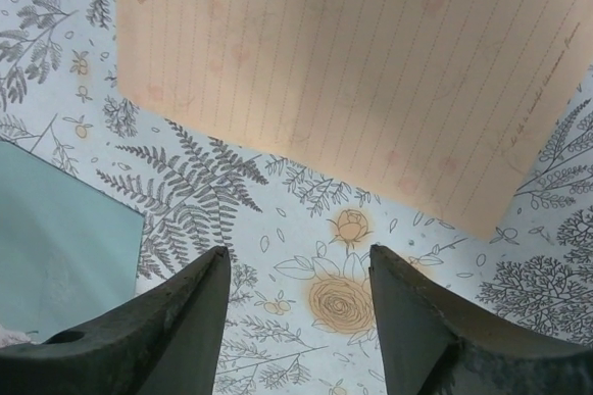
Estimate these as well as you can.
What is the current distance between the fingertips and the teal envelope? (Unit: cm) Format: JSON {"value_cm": 27.6}
